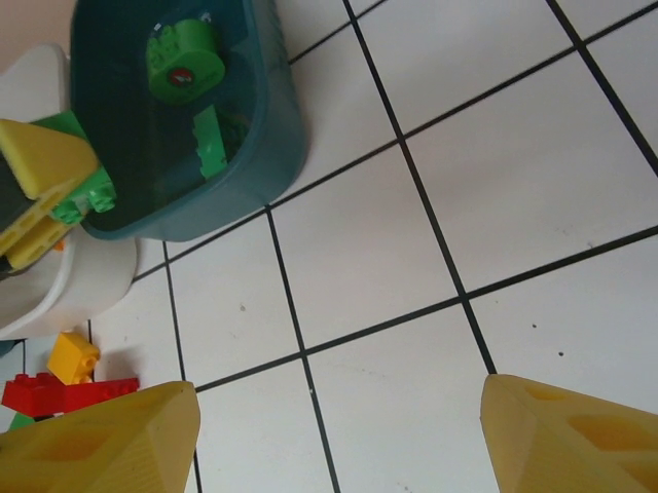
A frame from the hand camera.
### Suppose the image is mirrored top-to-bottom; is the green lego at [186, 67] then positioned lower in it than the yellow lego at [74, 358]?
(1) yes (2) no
(1)

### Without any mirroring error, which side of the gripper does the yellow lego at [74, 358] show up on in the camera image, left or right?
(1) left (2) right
(1)

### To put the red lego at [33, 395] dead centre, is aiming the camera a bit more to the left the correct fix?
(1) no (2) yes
(2)

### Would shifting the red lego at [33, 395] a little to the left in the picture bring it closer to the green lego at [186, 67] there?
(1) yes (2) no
(2)

